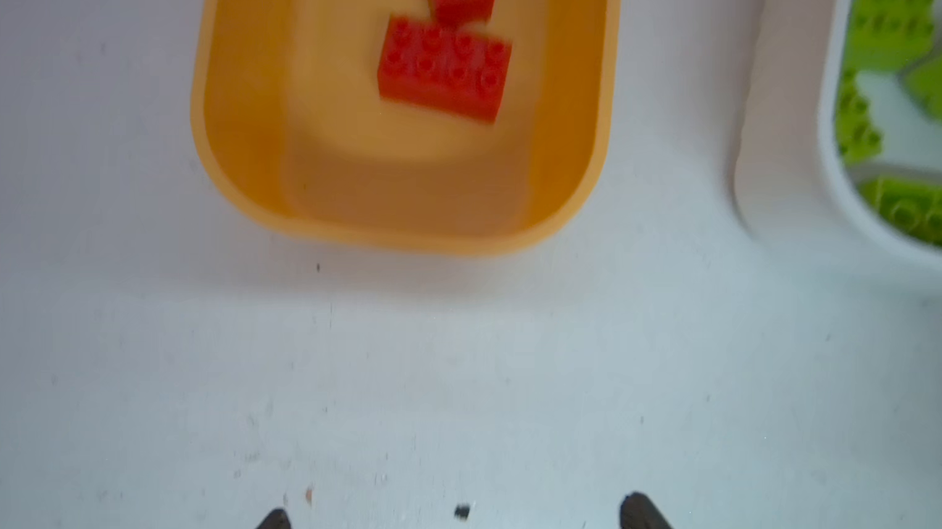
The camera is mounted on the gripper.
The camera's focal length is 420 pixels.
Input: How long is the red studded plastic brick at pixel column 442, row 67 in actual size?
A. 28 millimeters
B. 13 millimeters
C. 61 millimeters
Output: C.
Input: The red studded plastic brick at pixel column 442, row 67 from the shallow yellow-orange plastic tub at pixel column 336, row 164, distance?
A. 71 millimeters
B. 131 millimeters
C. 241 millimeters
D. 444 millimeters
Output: A.
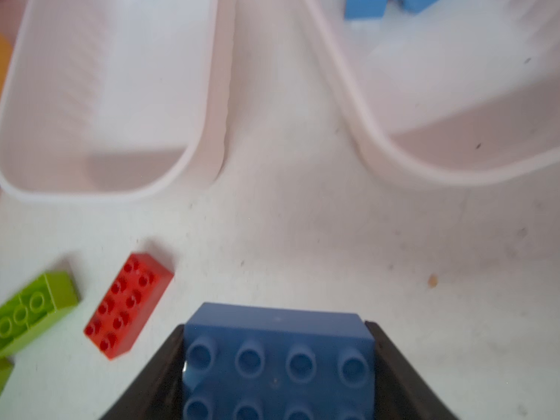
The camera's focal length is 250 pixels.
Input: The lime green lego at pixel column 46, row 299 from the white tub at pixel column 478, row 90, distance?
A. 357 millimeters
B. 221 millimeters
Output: A.
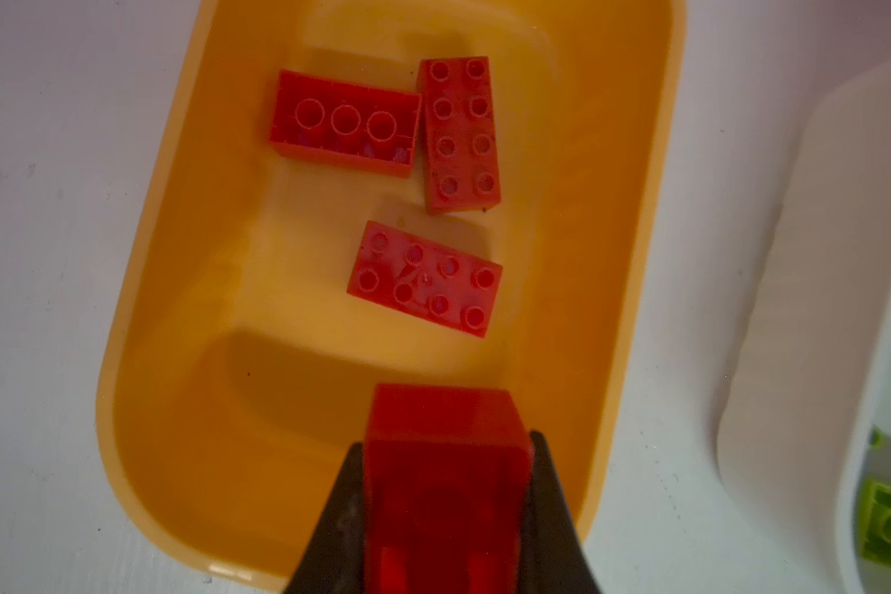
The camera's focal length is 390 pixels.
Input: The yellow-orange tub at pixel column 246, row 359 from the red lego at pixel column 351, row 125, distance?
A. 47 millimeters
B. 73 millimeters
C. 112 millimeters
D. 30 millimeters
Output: C.
